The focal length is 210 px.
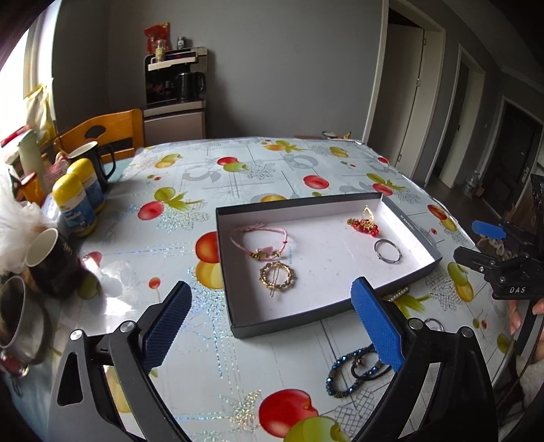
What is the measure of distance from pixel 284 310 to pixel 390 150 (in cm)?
251.1

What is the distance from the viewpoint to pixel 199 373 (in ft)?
0.506

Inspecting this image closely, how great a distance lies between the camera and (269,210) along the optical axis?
1.000 feet

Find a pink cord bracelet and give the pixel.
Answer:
(262, 243)

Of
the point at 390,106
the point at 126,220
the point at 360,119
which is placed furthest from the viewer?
the point at 390,106

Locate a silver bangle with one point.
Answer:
[388,251]

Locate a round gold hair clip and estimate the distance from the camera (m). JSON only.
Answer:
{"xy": [277, 276], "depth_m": 0.247}

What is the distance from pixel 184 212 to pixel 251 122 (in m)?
1.218

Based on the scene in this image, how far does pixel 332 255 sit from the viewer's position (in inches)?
10.90

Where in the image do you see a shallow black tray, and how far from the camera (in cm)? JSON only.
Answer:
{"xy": [306, 289], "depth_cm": 23.5}

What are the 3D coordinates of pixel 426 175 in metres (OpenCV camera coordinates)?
(1.947, -0.623, 2.079)

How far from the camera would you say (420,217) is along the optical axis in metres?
0.366

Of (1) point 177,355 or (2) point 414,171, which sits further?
(2) point 414,171

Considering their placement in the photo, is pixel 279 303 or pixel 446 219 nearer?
pixel 279 303

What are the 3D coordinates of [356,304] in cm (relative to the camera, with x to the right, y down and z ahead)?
(4.6, 4.4, 10.3)

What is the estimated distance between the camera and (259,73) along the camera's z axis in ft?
3.642

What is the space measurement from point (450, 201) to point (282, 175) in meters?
2.815

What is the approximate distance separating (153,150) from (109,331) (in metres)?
0.528

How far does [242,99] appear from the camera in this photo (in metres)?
1.206

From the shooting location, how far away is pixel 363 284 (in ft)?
0.328

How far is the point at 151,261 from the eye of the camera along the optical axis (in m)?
0.249
